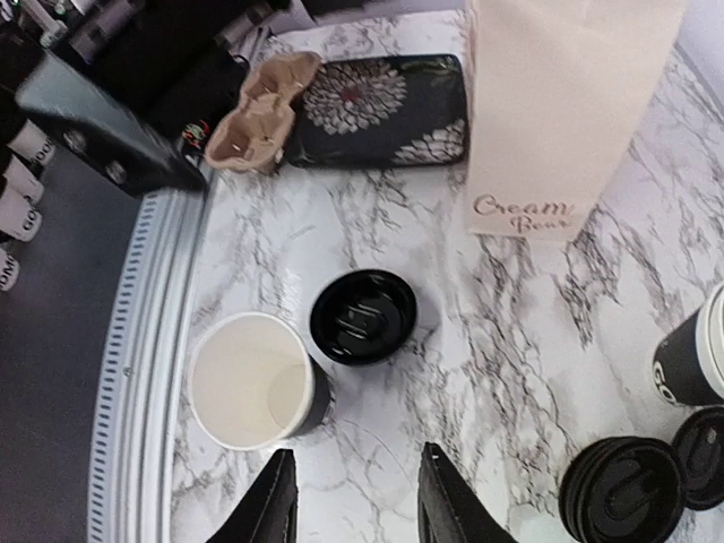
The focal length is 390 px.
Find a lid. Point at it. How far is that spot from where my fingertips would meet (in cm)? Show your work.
Where the fingertips would meet: at (357, 466), depth ~ 9.4 cm
Lid: at (365, 311), depth ~ 33.8 cm
Ahead = object depth - fingertip depth = 33.8 - 9.4 = 24.4 cm
Right of the fingertips ~ 1.0 cm
Down from the fingertips ~ -1.5 cm
Total distance = sqrt(ahead**2 + right**2 + down**2) = sqrt(24.4**2 + 1.0**2 + (-1.5)**2) = 24.5 cm
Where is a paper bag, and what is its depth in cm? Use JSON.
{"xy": [569, 70], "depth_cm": 17.4}
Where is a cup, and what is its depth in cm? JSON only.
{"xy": [260, 393], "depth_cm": 32.8}
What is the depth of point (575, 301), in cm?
30.8
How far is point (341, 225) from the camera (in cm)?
39.4
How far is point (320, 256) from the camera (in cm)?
38.3
